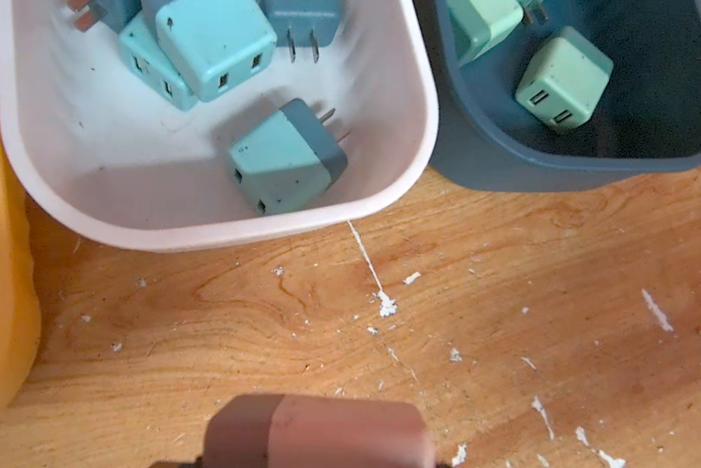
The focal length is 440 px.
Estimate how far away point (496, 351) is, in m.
0.235
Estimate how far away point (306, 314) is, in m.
0.217
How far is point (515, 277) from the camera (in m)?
0.248
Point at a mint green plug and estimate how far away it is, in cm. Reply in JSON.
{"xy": [563, 84], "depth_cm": 25.2}
